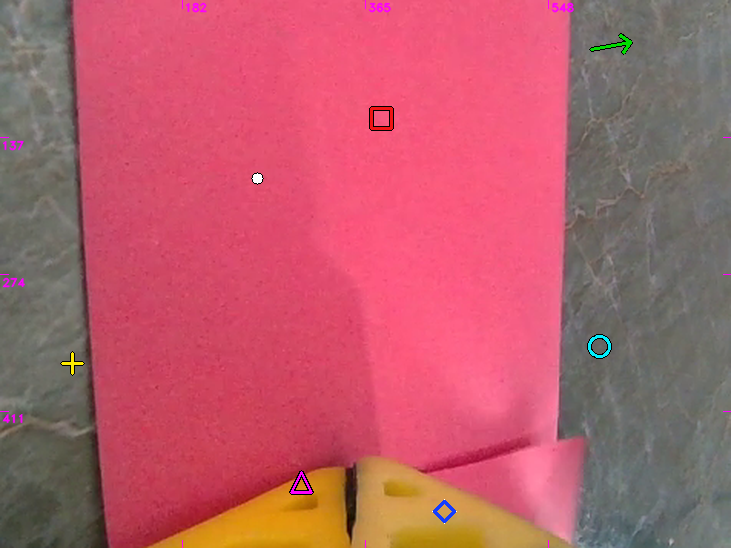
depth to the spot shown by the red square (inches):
4
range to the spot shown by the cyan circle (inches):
6
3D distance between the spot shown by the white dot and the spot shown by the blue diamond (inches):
2
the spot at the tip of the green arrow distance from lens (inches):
6
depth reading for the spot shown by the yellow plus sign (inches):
3
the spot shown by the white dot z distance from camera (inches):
3
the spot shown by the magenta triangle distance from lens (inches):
3
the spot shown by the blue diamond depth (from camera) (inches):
3
